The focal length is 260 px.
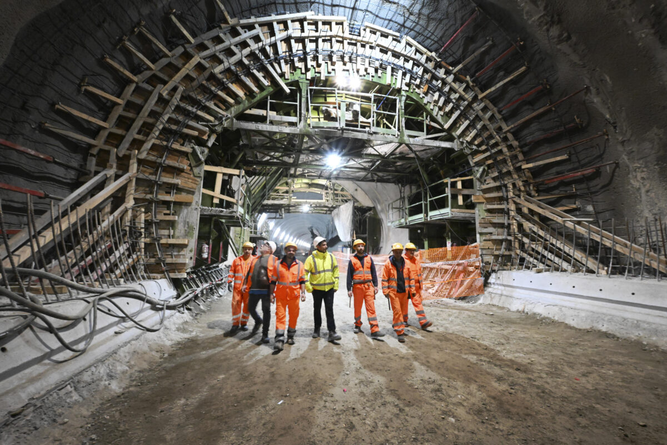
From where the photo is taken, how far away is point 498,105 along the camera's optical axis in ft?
27.1

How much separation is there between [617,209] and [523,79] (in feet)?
14.2

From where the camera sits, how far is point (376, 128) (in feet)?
27.6

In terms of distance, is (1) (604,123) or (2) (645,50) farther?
(1) (604,123)

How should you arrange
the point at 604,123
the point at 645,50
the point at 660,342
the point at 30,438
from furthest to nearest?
1. the point at 604,123
2. the point at 645,50
3. the point at 660,342
4. the point at 30,438

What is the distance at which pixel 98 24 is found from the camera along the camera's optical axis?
16.3 ft

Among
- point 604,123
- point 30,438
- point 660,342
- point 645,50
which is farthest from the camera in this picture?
point 604,123

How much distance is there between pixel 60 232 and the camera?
3.21 metres

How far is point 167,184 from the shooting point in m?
6.20

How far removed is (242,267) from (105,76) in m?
4.99

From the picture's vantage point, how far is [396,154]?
10.8 metres

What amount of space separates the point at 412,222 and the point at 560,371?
28.9 feet

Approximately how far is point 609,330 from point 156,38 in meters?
11.2

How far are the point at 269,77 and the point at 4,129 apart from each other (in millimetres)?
5603

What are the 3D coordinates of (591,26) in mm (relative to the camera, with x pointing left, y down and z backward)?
(-5712, -4344, -5719)

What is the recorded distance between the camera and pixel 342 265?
17391mm

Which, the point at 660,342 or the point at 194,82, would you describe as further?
the point at 194,82

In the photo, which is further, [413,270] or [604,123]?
[604,123]

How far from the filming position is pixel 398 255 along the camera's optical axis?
5.20 meters

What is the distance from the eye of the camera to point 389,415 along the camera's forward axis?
2400 millimetres

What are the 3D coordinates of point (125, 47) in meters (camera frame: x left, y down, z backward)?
(4.50, -3.79, -5.57)

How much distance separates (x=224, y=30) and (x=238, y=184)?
4.09m

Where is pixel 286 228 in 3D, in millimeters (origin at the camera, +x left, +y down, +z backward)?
(5619, 698, -30859)
